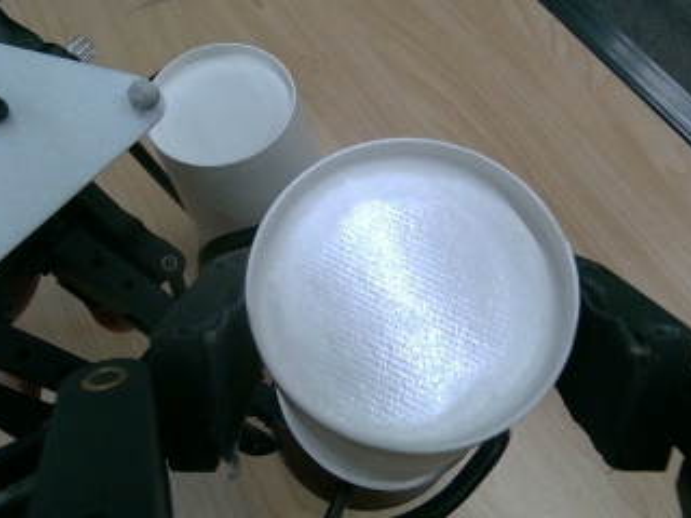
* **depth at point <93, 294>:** 14.3 cm
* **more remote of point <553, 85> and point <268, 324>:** point <553, 85>
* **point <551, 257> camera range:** 8.2 cm
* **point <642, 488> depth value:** 24.4 cm
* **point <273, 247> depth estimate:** 8.4 cm
